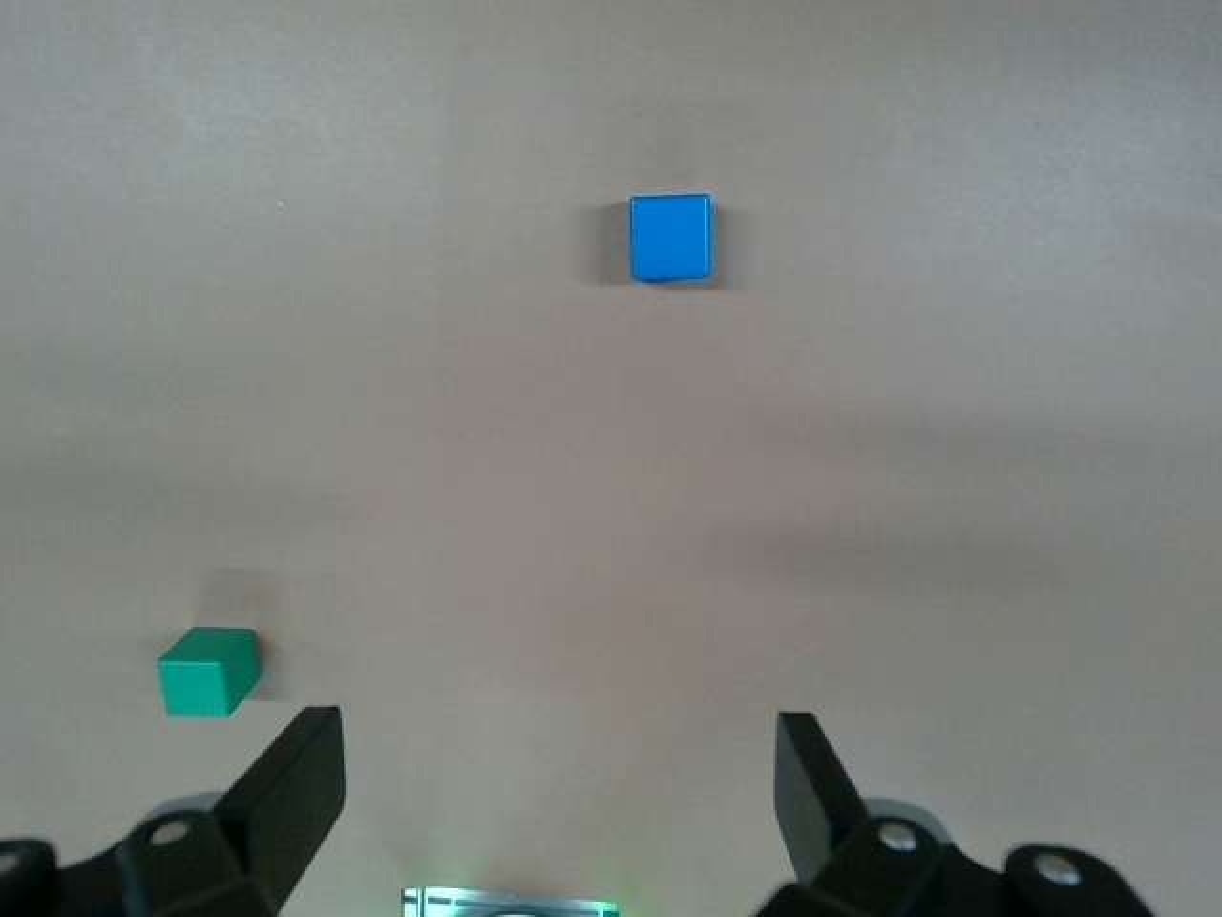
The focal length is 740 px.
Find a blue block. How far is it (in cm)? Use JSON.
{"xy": [669, 224], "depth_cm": 44.9}
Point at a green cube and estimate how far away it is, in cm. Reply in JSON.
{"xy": [210, 669], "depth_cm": 54.6}
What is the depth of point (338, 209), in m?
0.496
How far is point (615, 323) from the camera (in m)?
0.518
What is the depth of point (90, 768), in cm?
63.0
